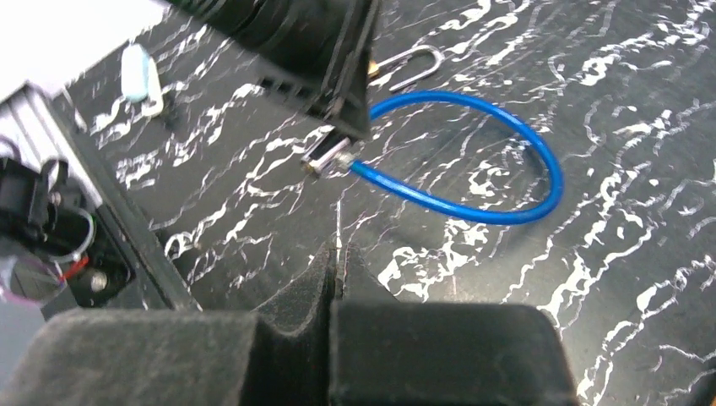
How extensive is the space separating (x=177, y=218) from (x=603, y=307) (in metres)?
0.47

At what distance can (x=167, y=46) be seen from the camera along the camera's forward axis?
571mm

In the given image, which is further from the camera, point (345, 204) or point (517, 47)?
point (517, 47)

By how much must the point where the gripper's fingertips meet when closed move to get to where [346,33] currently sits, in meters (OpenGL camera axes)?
(0.000, 0.129, -0.086)

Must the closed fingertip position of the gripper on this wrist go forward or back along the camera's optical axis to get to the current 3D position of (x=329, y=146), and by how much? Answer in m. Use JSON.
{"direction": "forward", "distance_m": 0.157}

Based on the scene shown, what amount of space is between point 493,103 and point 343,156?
0.751ft

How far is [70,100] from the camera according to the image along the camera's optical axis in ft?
1.86

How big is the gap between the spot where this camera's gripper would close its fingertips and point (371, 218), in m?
0.26

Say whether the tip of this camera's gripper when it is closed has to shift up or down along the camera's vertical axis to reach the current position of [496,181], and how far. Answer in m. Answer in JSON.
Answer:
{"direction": "up", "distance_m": 0.045}

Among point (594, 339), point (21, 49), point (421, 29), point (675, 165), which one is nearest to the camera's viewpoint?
point (594, 339)

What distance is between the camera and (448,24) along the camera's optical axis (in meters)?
0.49

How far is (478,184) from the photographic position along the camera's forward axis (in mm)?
402

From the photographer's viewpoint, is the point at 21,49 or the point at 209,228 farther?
the point at 21,49

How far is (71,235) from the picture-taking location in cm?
42.4

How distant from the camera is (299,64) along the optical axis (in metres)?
0.24

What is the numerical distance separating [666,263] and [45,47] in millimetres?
864

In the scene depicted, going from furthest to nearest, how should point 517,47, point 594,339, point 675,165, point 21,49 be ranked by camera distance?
point 21,49
point 517,47
point 675,165
point 594,339

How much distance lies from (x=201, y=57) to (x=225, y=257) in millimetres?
323

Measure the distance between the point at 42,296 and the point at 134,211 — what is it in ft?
0.48

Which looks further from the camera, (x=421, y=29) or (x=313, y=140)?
(x=421, y=29)

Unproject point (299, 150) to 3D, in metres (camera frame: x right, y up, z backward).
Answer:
(-0.074, 0.071, -0.458)

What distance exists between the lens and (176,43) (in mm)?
570

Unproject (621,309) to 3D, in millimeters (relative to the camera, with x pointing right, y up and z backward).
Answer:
(244, -95, -335)

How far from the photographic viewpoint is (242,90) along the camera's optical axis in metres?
0.51

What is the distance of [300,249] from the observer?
0.41 meters

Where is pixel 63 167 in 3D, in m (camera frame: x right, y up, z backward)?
(-0.400, 0.053, -0.491)

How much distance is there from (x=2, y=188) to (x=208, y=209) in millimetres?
187
